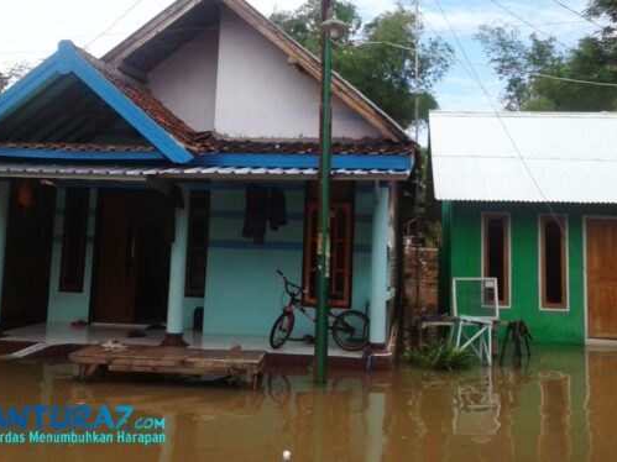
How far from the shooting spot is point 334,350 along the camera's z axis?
8.10 metres

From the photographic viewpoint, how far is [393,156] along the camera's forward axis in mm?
7546

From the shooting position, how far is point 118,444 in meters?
4.84

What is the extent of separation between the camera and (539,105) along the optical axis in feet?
89.0

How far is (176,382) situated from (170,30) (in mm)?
5874

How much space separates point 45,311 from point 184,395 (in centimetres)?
737

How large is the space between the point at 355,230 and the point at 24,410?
503 cm

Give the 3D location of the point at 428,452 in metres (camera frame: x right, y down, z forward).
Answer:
(1.02, 1.88, 4.63)

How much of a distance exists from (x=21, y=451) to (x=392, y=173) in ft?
15.9

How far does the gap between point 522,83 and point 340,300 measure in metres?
28.4

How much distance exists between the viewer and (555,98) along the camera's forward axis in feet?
91.6

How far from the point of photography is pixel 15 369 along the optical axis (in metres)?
7.25

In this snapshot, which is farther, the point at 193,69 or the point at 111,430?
the point at 193,69

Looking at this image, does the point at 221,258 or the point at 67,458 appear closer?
the point at 67,458

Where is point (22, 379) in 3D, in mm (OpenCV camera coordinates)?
(-3402, 1779, 6799)

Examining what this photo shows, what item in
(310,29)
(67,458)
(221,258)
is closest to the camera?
(67,458)

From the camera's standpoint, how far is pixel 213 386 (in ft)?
21.9

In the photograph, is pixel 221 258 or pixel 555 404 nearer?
pixel 555 404

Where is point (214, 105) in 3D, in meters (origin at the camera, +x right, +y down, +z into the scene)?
(-1.63, -2.19, 9.76)

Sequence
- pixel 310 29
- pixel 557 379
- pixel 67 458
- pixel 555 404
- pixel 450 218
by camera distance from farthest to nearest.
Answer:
pixel 310 29 → pixel 450 218 → pixel 557 379 → pixel 555 404 → pixel 67 458

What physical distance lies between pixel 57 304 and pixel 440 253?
904 cm

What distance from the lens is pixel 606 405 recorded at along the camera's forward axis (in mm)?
6103

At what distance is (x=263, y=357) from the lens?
6.70m
